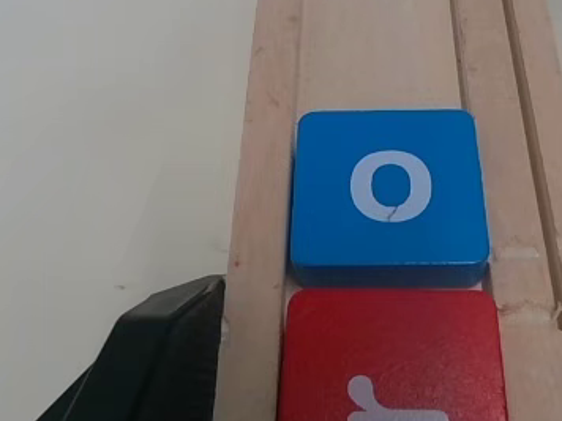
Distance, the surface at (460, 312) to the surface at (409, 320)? 0.8 cm
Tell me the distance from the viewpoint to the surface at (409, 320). 9.3 cm
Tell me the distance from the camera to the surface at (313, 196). 10.3 cm
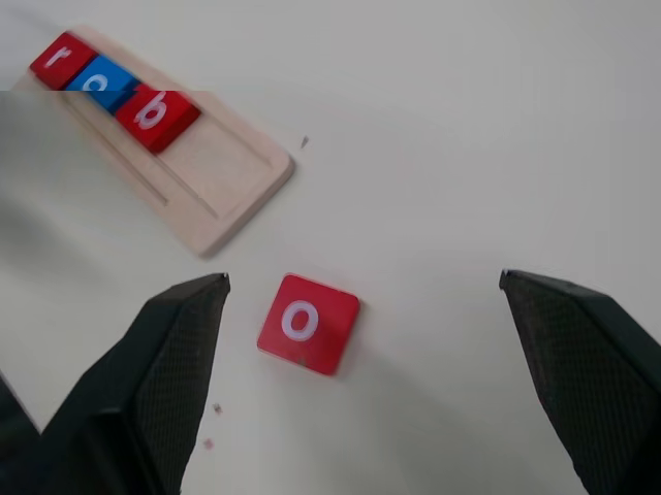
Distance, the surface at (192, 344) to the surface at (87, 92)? 20.3 cm
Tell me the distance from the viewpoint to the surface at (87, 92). 21.8 cm
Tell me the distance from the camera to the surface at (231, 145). 19.7 cm
